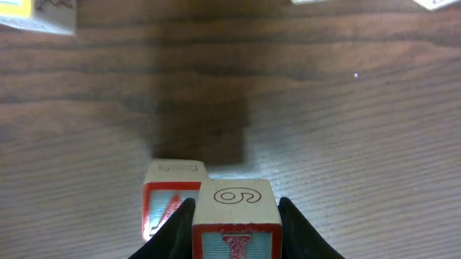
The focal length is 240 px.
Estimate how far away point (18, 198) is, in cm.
13.0
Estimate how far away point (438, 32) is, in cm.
13.2
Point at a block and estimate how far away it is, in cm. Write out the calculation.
Position in the image: (235, 222)
Endpoints: (193, 219), (280, 219)
Apparent size = 280 - 193 = 87 px
Actual size ≈ 2.9 cm
Distance from the camera = focal length * actual size / apparent size = 240 * 2.9 / 87 = 8.0 cm
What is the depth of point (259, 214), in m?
0.079
